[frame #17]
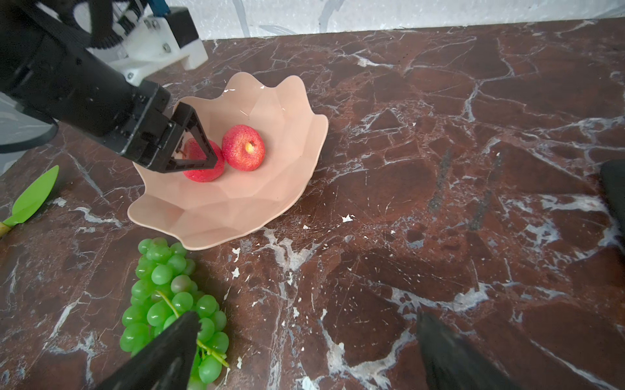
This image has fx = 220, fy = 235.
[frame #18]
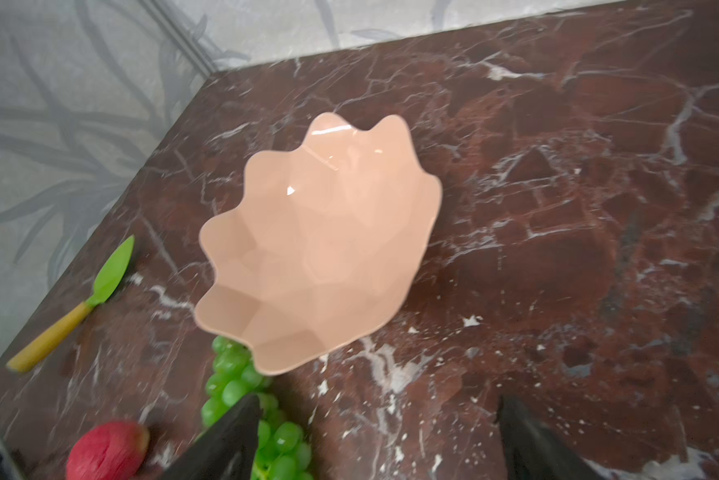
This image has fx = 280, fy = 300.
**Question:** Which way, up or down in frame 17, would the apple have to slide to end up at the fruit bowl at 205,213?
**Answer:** down

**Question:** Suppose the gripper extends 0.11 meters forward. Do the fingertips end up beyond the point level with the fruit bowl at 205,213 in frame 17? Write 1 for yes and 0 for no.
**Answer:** 0

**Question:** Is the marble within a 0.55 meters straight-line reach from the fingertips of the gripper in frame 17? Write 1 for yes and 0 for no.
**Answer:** 1

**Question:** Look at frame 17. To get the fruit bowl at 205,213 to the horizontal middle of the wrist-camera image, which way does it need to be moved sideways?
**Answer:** right

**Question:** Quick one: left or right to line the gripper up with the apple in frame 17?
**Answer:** left

